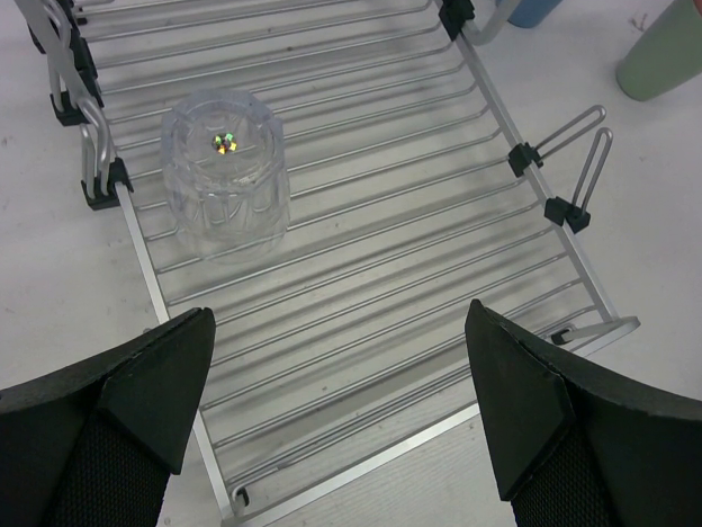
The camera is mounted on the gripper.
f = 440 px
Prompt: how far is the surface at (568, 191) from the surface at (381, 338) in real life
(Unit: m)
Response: 0.25 m or so.

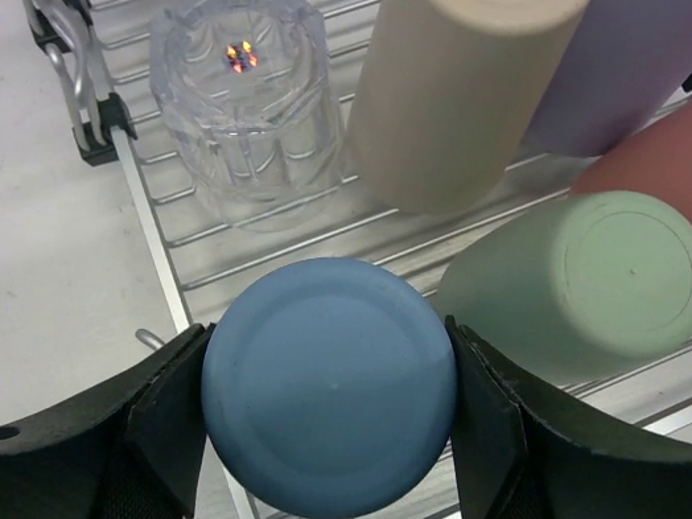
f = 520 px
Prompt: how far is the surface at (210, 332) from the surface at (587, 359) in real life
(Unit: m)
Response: 0.11 m or so.

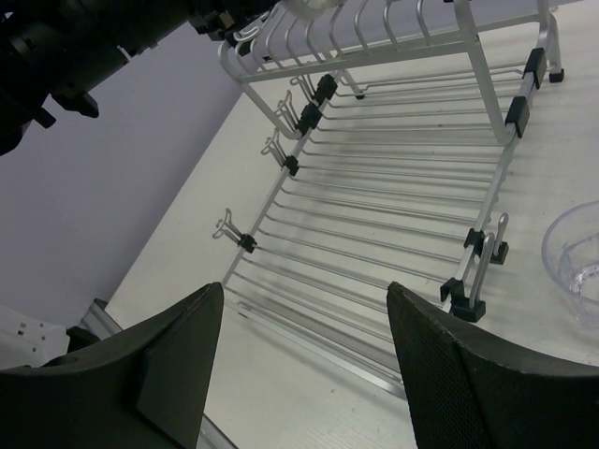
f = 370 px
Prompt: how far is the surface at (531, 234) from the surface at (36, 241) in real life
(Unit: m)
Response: 0.83 m or so.

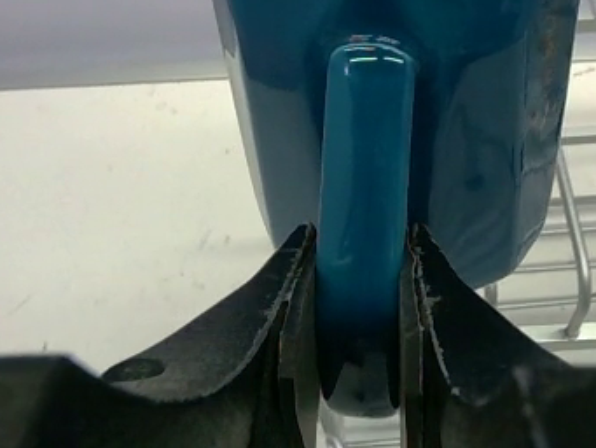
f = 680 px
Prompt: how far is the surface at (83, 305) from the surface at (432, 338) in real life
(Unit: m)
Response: 0.44 m or so.

